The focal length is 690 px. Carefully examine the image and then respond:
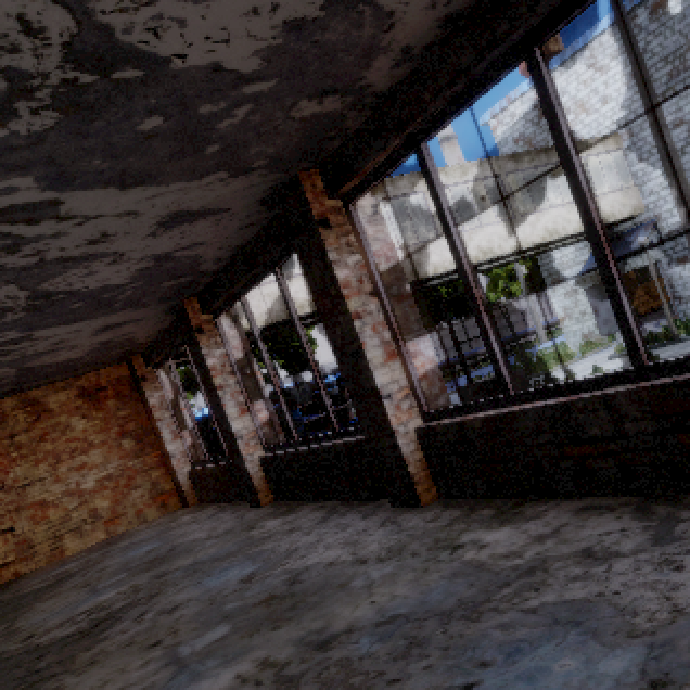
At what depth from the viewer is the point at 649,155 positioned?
24.7m

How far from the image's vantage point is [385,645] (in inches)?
137

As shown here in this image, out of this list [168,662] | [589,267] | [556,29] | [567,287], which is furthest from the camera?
[567,287]

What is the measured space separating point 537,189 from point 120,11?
2678 cm

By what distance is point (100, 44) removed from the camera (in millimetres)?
3474

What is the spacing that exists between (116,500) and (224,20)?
12.2 m

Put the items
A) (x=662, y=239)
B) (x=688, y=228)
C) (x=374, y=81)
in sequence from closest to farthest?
(x=374, y=81)
(x=688, y=228)
(x=662, y=239)

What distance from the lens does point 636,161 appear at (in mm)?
25218

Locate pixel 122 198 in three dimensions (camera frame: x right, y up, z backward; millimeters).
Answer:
(-1633, 1082, -5543)

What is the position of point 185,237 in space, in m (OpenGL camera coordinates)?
(-1.53, 1.04, -7.19)

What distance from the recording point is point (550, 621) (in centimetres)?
299

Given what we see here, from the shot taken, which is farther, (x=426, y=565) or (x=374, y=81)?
(x=374, y=81)

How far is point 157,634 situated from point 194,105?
12.6 ft

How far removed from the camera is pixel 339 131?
18.6ft

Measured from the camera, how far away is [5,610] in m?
9.66

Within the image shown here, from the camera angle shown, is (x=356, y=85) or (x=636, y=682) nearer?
(x=636, y=682)

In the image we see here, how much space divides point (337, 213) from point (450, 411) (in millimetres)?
2066

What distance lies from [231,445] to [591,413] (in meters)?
7.07

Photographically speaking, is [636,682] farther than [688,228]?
No

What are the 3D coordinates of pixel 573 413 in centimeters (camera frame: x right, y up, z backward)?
(155, -46, -449)

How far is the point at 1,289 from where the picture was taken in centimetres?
682

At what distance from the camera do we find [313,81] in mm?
4608

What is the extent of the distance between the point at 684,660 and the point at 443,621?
141 cm
